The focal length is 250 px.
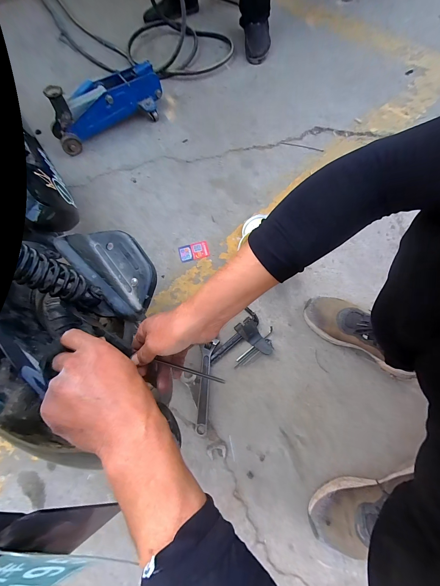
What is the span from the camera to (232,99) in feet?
3.001

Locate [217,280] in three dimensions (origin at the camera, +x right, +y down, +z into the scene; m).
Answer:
(-0.003, -0.014, 0.286)

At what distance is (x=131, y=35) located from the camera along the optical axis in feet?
3.373

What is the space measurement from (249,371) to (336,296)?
30.5cm

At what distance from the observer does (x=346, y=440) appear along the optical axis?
0.534 m

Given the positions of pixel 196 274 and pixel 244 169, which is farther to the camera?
pixel 244 169

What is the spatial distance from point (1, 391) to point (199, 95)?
1.084 meters

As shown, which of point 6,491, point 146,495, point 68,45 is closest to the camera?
point 146,495

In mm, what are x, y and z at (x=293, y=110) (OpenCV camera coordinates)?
(274, -675, 923)

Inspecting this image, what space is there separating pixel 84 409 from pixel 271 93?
3.773ft

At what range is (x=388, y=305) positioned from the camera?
14.90 inches

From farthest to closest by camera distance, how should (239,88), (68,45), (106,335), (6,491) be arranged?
(68,45) → (239,88) → (6,491) → (106,335)

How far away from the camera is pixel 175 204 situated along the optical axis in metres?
0.778

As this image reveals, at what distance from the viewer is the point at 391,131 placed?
855 millimetres

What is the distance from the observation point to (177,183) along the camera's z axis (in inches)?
31.72

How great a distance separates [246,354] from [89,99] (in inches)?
36.40

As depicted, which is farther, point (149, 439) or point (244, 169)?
point (244, 169)

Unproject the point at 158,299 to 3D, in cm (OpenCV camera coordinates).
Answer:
(-16.7, 1.8, 67.8)

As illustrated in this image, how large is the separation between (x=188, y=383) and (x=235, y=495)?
0.238 m

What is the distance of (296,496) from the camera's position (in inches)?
19.71

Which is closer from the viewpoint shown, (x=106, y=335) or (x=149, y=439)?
(x=149, y=439)

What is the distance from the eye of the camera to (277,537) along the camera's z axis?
0.479 metres

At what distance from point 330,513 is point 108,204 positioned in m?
0.938
